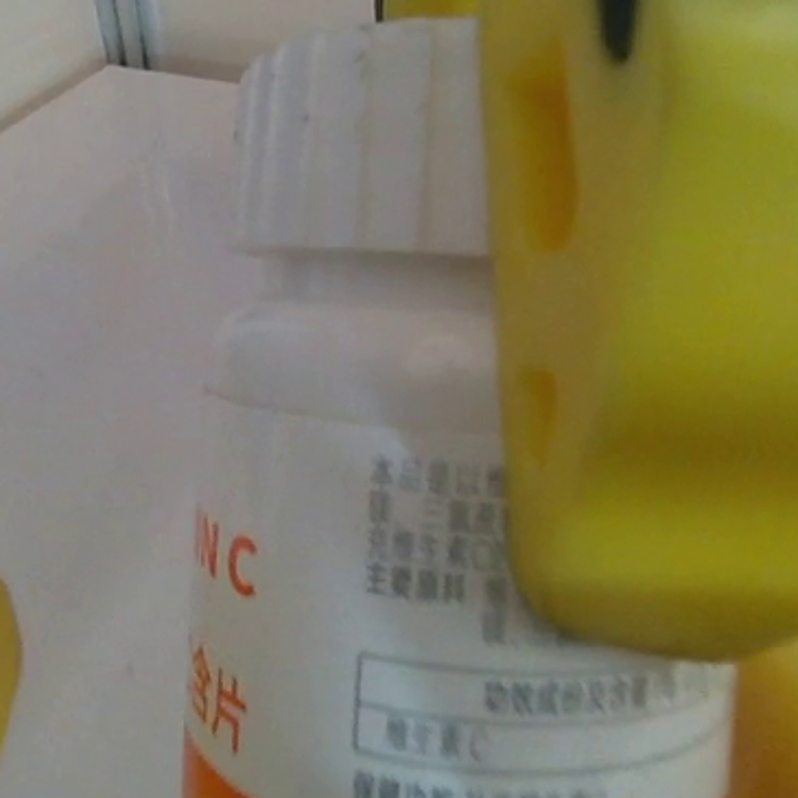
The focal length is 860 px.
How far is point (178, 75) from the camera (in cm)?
71.6
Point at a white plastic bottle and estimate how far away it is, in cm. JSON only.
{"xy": [374, 678], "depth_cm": 5.8}
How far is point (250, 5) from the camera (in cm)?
71.6
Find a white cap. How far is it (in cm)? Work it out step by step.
Location: (359, 134)
Edge pixels: (361, 29), (361, 250)
Apparent size = 250 - 29 = 221 px
True size: about 1.6 cm
Depth = focal length * true size / apparent size = 860 * 1.6 / 221 = 6.2 cm
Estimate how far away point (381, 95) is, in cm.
5.9
